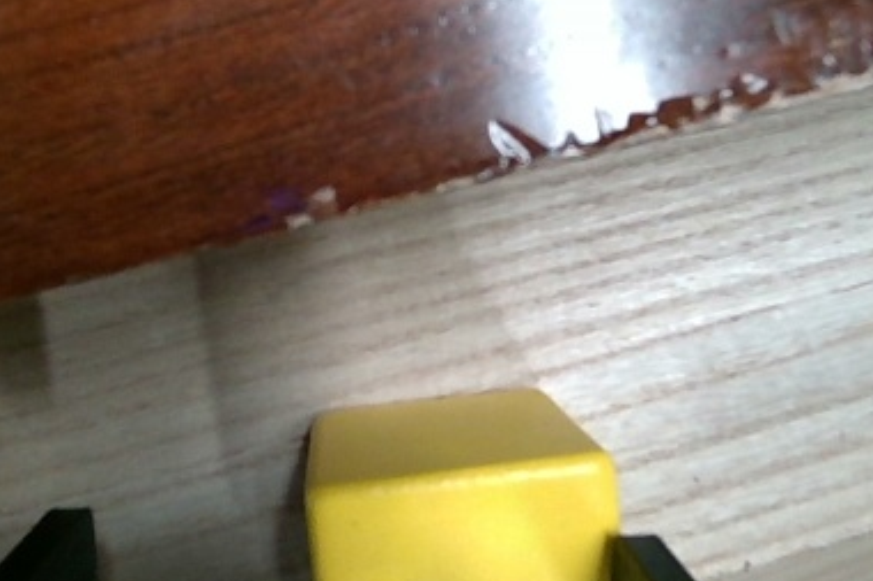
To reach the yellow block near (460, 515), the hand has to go right.
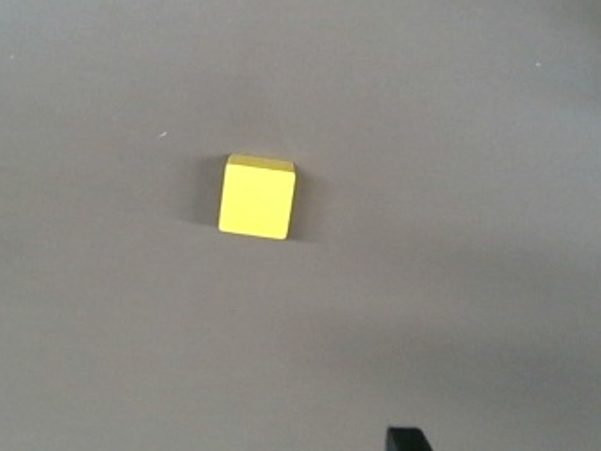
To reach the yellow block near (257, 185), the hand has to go right.
